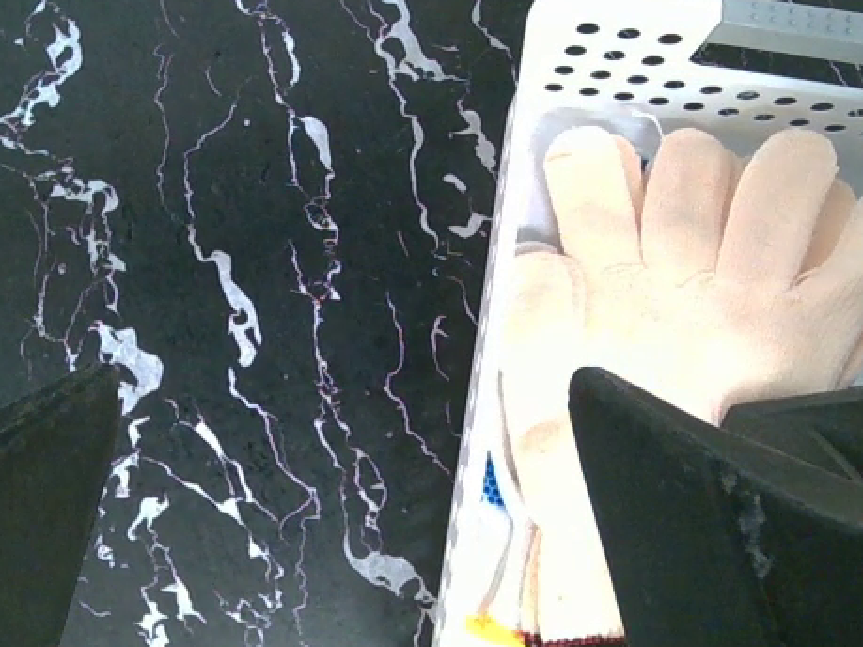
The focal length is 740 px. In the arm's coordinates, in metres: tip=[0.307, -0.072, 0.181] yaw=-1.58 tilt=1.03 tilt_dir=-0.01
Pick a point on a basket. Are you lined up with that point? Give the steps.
Basket: at (613, 49)
Where the gripper would land if lowered vertically: (342, 397)
Gap right in the image ≈ 0.100 m
Gap up in the image ≈ 0.128 m
Image right, in the arm's axes = (cos(yaw), sin(yaw)) = (cos(-1.58), sin(-1.58)) = (-0.009, -1.000)
Image up, in the arm's axes = (-sin(yaw), cos(yaw)) = (1.000, -0.009)
Move = gap right × image right + gap up × image up = 0.100 × (-0.009, -1.000) + 0.128 × (1.000, -0.009) = (0.127, -0.101) m
New position = tip + move = (0.307, -0.072) + (0.127, -0.101) = (0.434, -0.173) m
Length of the move = √(0.127² + (-0.101)²) = 0.162 m
Lined up (within 0.02 m)? 0.162 ≥ 0.02, so no
